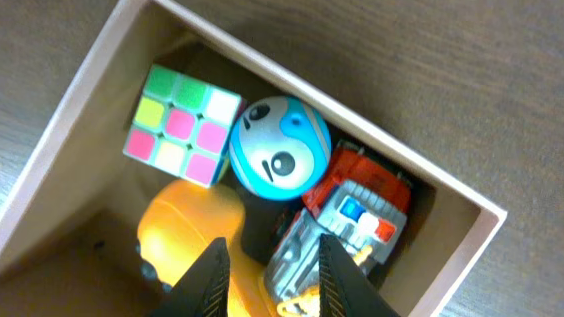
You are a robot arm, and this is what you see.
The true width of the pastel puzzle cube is 5.8 cm.
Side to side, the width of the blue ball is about 5.7 cm.
